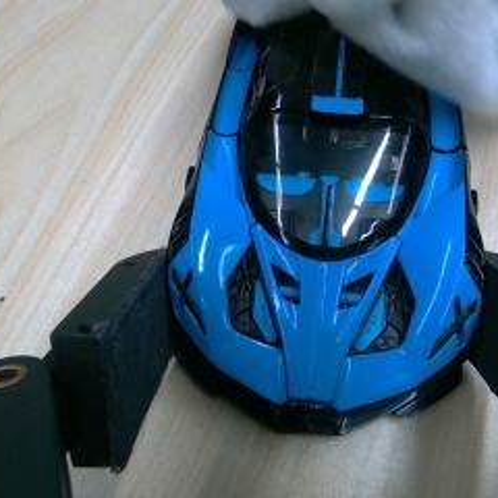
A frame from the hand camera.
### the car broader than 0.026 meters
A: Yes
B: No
A

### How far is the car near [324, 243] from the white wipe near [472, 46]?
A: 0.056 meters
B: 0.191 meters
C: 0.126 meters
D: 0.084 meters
A

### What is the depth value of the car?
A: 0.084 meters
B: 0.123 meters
A

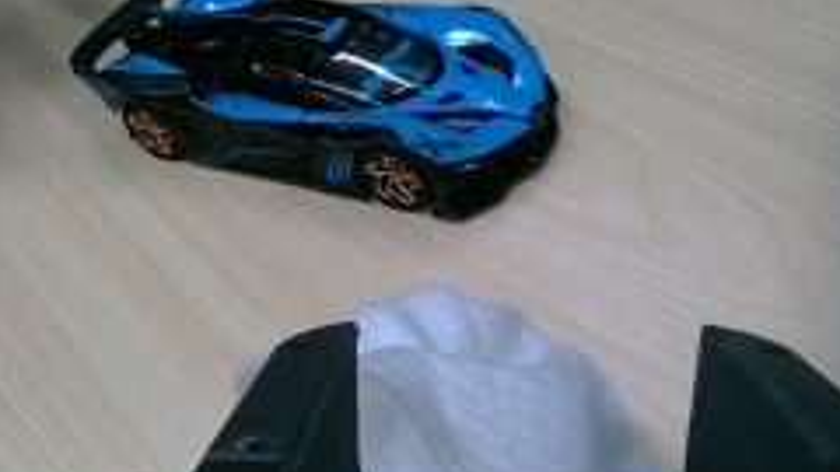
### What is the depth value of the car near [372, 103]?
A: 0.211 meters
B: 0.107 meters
A

